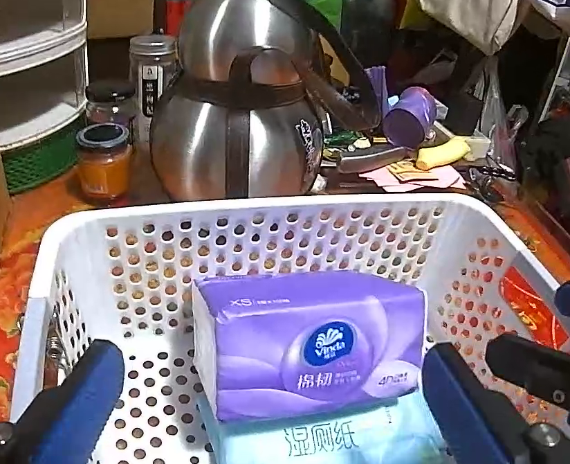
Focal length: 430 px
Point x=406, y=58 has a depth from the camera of 104.7 cm.
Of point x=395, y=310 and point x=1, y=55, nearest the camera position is point x=395, y=310.
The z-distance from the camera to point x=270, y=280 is 24.7 cm.
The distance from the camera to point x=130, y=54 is 45.6 cm.
